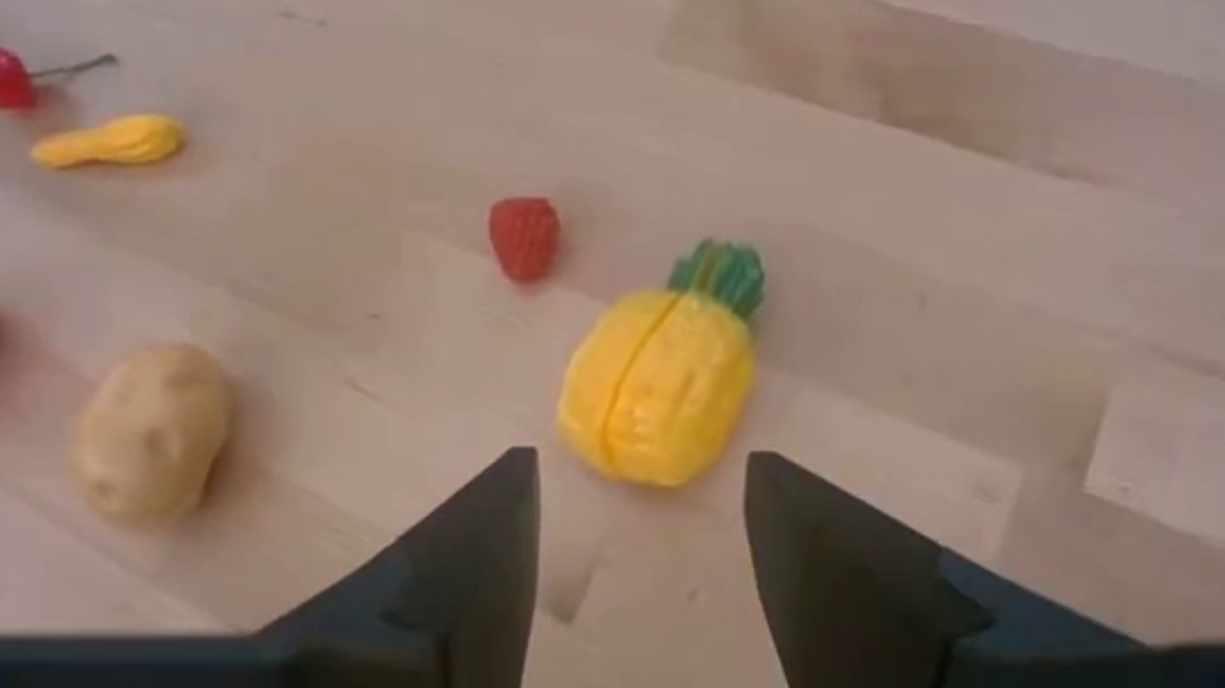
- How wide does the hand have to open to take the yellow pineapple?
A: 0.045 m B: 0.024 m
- A
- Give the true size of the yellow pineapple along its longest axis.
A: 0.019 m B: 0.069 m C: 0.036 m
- B
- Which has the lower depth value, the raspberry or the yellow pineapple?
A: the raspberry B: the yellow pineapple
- B
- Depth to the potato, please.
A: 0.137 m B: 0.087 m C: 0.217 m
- C
